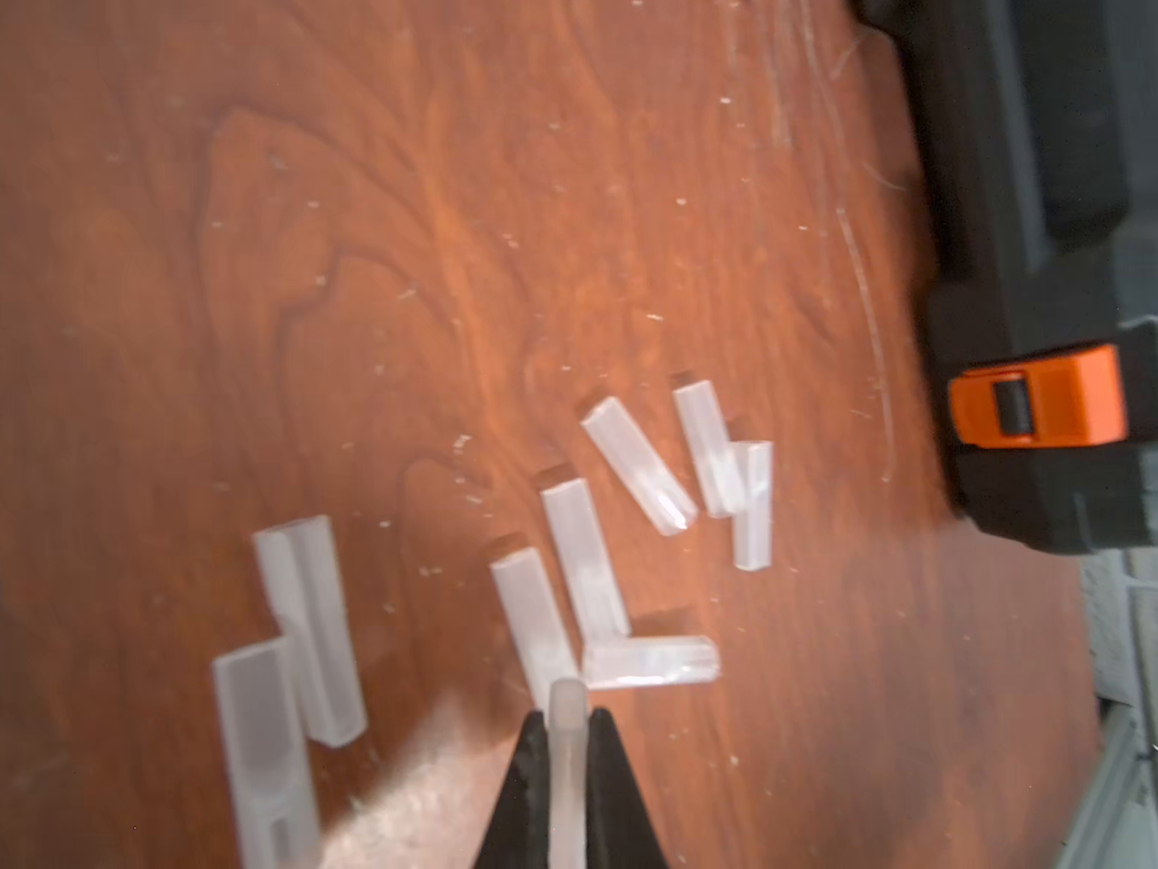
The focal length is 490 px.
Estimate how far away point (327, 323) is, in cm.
10.8
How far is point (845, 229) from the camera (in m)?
0.223
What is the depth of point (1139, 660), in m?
0.418
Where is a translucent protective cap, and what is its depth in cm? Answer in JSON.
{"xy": [613, 429], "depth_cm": 14.2}
